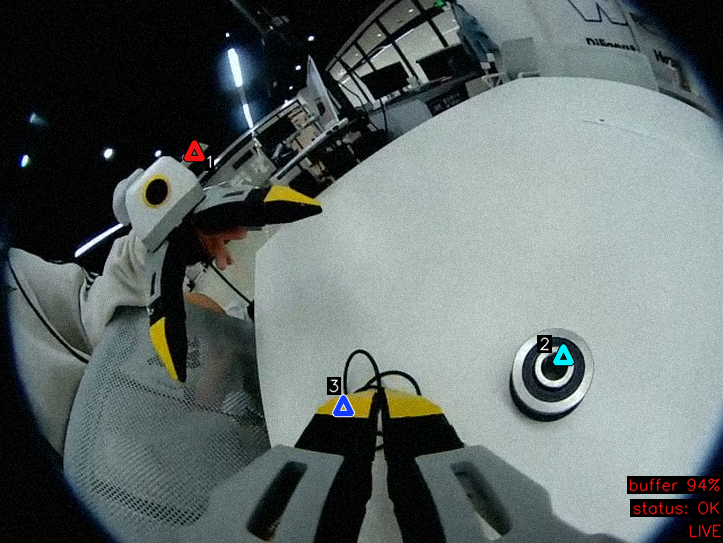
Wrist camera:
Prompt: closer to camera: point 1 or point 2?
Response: Point 2

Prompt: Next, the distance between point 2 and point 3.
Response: 10 centimetres

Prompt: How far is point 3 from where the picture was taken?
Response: 8 centimetres

